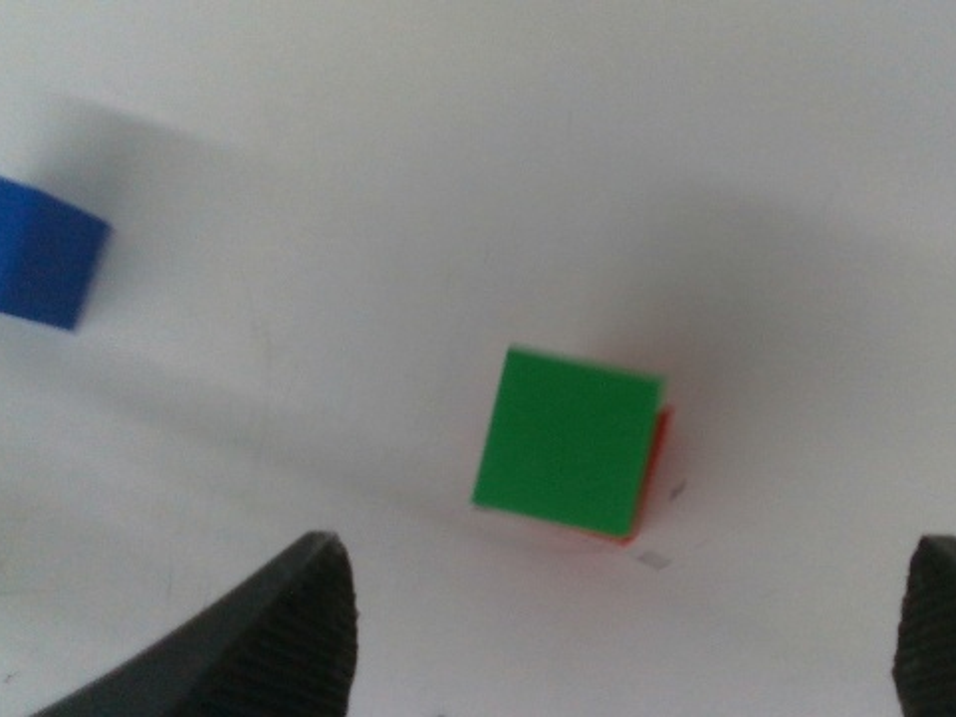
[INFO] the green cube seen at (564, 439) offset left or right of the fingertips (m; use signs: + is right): -0.010
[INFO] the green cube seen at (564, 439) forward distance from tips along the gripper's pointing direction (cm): 13.3
